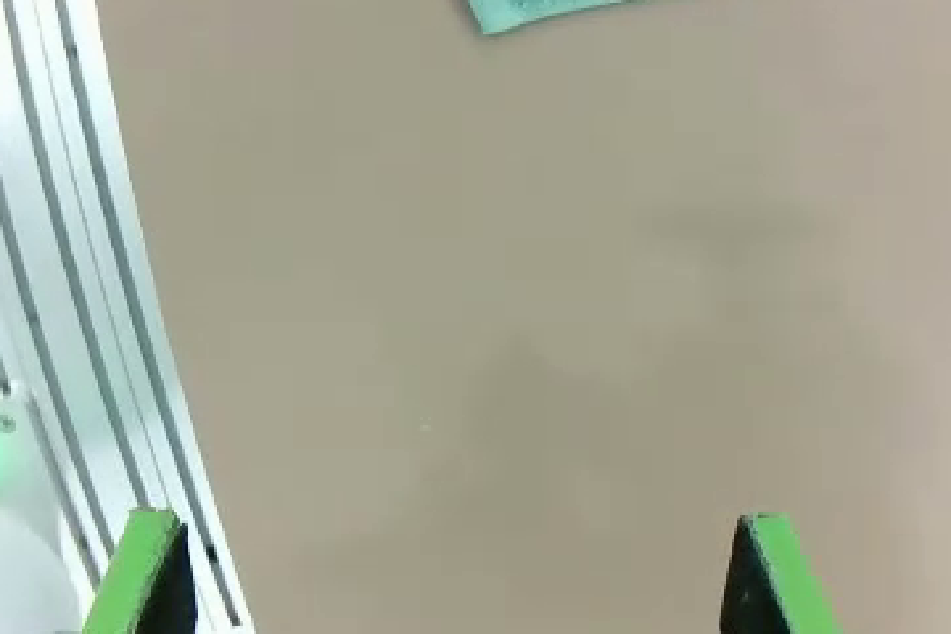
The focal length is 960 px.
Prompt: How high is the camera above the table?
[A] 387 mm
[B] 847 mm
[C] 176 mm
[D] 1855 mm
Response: A

